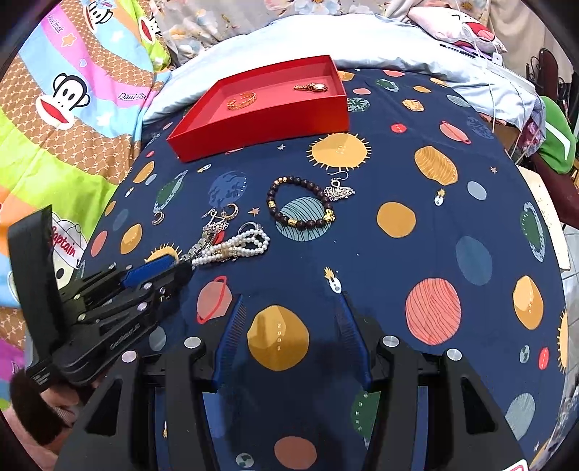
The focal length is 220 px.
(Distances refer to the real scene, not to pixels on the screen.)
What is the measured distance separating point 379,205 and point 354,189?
3.0 centimetres

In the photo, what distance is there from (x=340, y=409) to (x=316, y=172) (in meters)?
0.21

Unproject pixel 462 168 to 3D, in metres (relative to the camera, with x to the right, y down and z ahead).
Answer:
(0.187, -0.083, 0.181)

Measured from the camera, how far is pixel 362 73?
0.34 m

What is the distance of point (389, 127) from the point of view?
0.765 ft

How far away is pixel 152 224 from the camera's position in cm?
24.9

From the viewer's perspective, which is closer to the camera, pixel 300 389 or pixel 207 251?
pixel 300 389

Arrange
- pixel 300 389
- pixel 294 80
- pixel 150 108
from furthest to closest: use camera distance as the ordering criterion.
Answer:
pixel 150 108 > pixel 294 80 > pixel 300 389

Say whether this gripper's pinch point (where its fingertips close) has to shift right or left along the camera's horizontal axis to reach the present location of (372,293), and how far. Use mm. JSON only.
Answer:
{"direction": "right", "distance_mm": 57}

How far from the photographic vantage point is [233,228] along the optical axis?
210 mm

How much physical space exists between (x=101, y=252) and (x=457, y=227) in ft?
1.49

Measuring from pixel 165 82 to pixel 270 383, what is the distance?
38.67 inches

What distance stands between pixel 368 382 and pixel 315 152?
0.23 m

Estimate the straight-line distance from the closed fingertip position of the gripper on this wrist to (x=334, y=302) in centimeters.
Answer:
4.0

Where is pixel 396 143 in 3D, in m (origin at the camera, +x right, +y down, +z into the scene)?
(0.121, -0.114, 0.217)

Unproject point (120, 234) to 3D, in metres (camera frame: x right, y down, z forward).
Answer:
(-0.253, -0.015, 0.263)

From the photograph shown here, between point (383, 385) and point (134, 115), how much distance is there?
73.7 cm

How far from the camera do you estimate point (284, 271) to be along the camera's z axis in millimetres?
176

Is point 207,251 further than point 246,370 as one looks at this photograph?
Yes

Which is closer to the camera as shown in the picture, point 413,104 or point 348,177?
point 348,177

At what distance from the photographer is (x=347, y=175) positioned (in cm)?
20.8

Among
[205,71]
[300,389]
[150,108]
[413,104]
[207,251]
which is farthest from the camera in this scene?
[205,71]

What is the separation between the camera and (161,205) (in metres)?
0.26

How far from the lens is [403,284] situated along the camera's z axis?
14.7 centimetres

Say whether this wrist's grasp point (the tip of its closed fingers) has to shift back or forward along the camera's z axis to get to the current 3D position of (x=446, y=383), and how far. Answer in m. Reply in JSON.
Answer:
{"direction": "back", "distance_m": 0.079}

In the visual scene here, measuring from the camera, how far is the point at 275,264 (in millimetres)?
181

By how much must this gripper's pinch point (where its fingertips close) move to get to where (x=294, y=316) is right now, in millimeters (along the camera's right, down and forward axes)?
(1, 15, 28)
